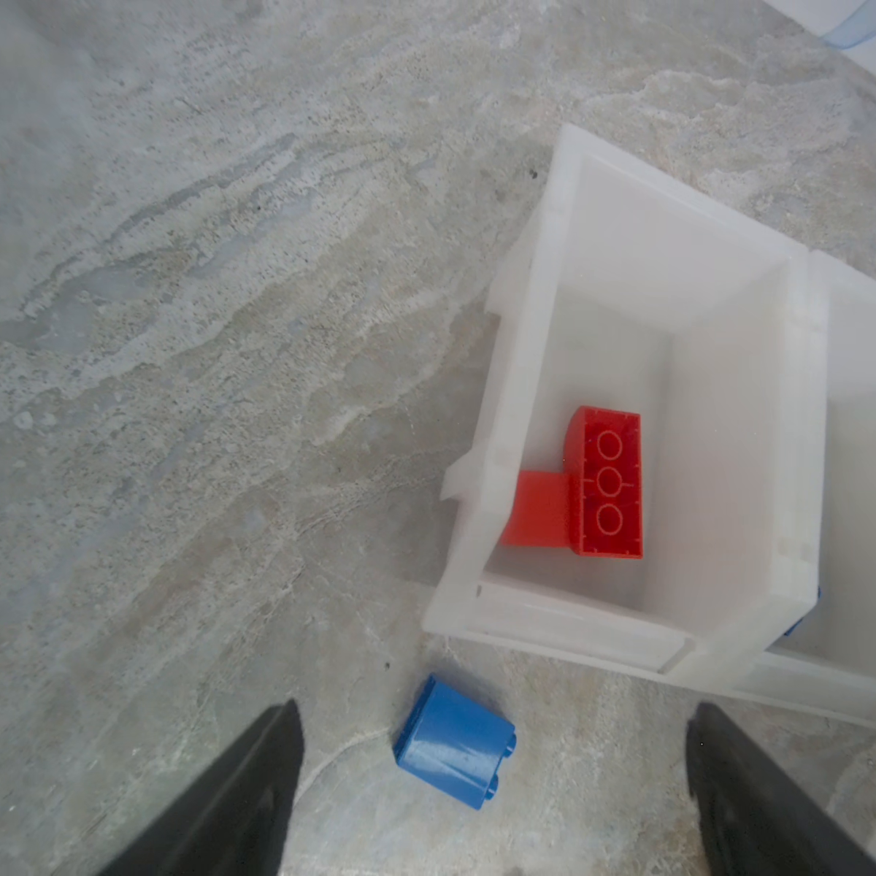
Horizontal alignment with the blue lego at column 453, row 746 requires moving which way, left or right?
left

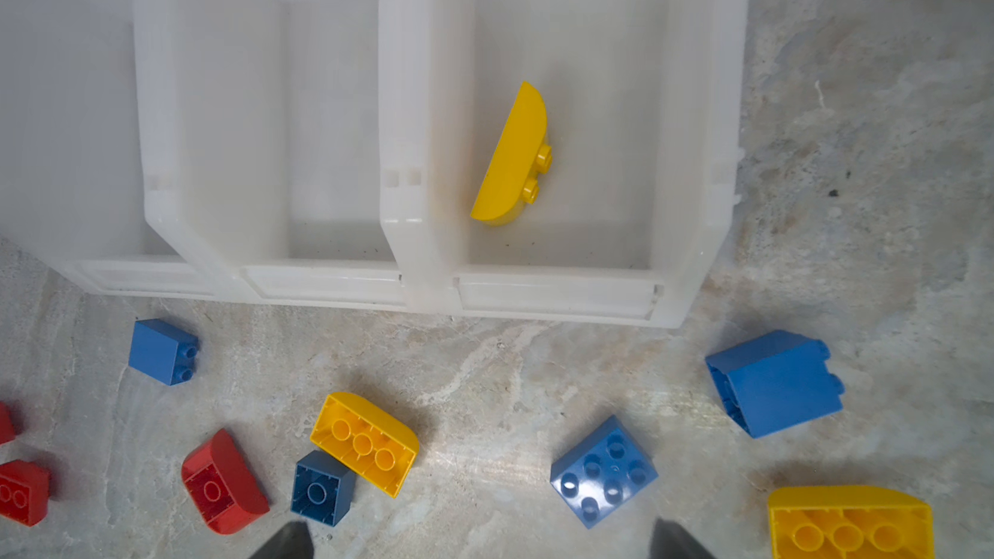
Horizontal alignment with the yellow lego at column 841, row 530 requires moving which way, left or right?
right

